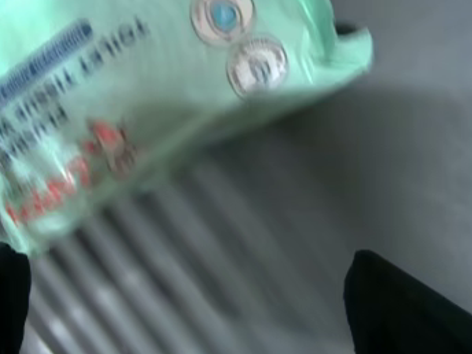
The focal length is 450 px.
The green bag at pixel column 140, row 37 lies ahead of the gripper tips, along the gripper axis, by 3.4 cm.
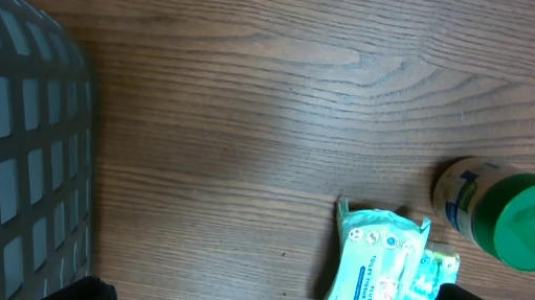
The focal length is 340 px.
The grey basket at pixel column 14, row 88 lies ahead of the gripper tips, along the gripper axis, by 7.1 cm.
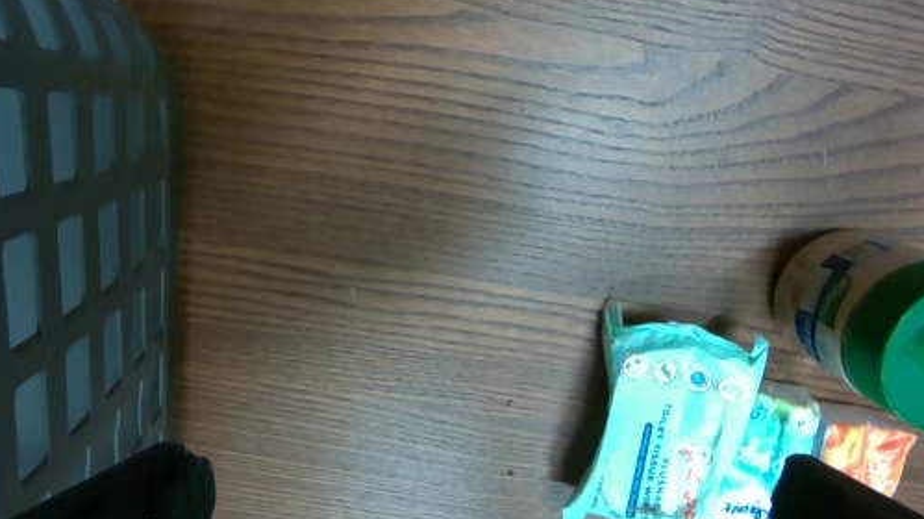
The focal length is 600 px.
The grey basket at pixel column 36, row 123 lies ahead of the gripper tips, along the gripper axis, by 7.5 cm.
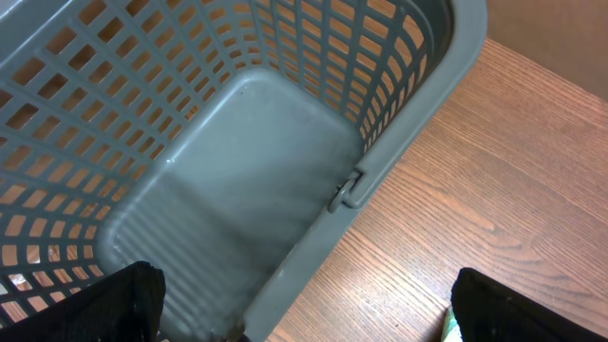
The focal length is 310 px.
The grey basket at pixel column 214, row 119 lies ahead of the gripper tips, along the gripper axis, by 37.2 cm.
